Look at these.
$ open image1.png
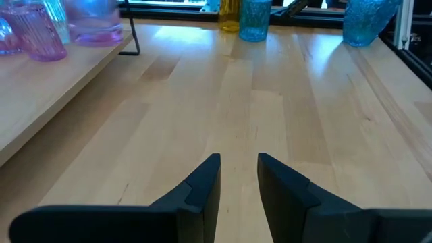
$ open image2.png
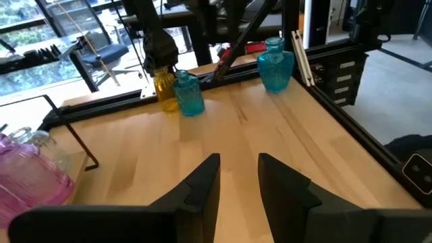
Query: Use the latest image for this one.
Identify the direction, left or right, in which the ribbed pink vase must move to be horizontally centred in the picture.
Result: right
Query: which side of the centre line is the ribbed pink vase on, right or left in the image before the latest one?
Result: left
